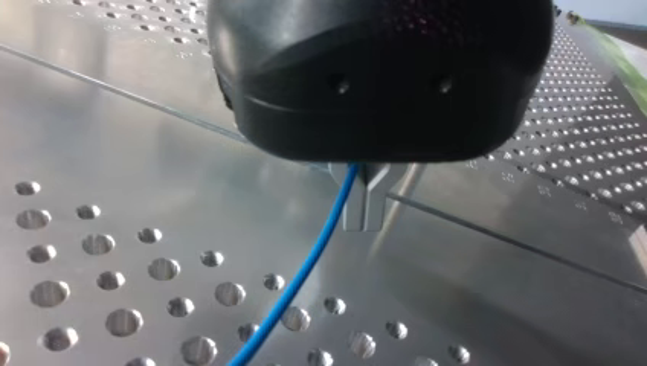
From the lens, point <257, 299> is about 5 inches away.
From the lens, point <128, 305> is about 5 inches away.
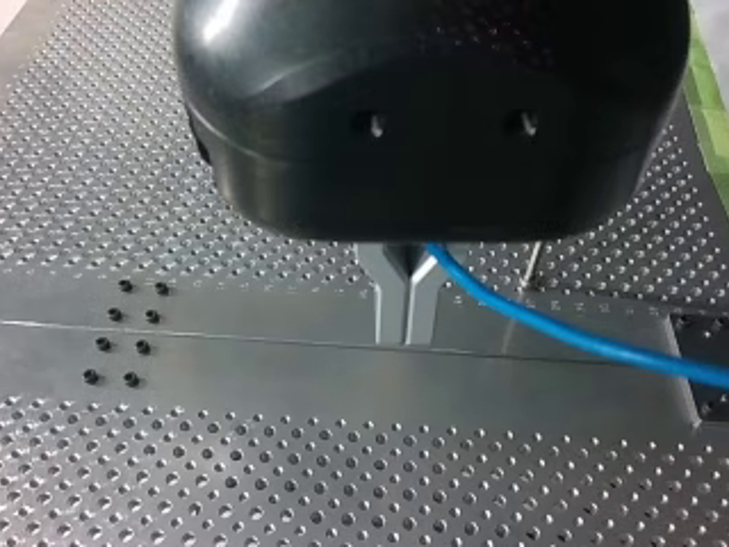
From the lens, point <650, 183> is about 27 inches away.
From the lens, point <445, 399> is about 20 inches away.
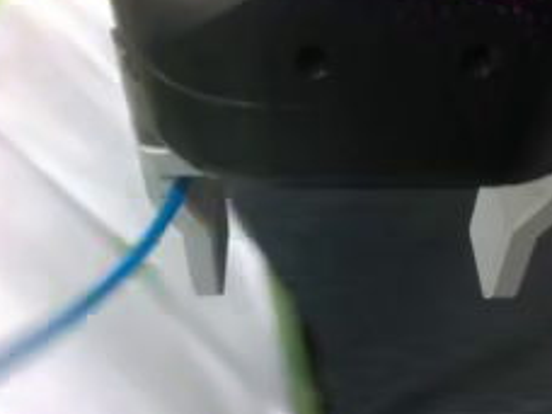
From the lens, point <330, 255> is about 31 inches away.
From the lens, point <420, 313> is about 28 inches away.
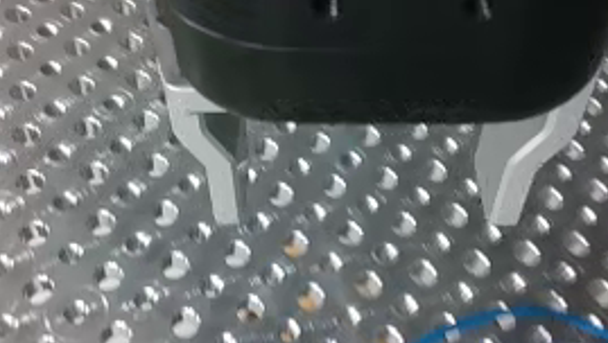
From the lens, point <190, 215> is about 9 inches away.
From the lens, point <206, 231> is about 9 inches away.
